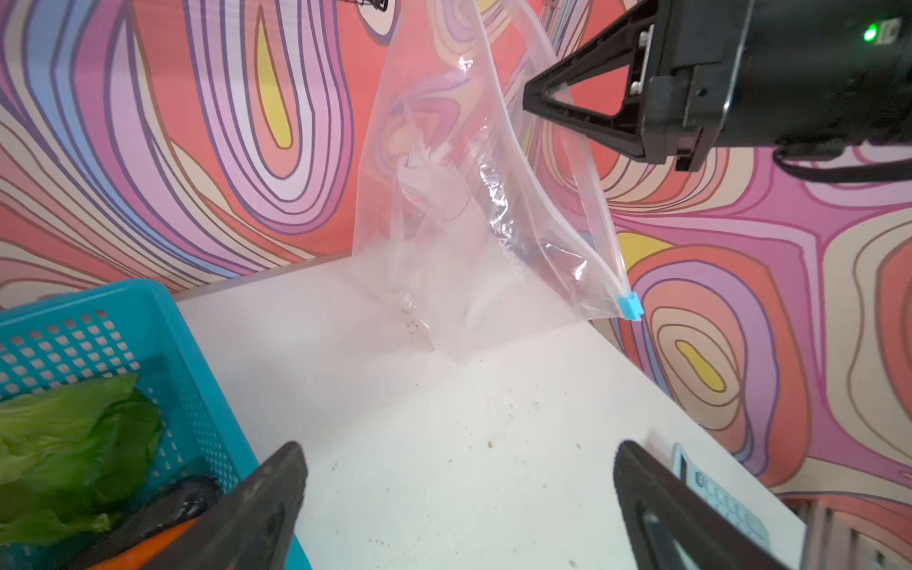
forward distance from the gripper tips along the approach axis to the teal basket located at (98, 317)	20.8 cm.
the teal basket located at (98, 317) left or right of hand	Left.
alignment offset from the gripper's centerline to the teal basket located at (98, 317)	Left: 35.3 cm / down: 8.4 cm.
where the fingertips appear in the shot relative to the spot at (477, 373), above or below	Below.
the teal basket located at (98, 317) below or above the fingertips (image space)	Above.
